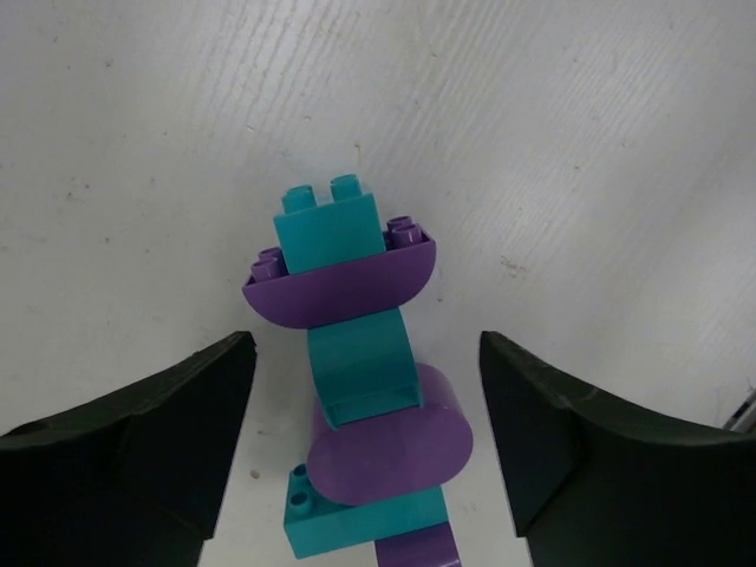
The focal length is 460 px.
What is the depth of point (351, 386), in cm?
14.9
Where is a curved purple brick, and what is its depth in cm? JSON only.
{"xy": [315, 298], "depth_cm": 14.6}
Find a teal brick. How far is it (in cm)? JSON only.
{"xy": [360, 357], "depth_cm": 14.8}
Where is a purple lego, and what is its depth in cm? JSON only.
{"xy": [403, 451], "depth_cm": 16.6}
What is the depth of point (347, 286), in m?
0.146
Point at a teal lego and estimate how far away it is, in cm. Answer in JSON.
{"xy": [324, 235], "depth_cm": 14.1}
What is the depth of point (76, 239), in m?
0.176
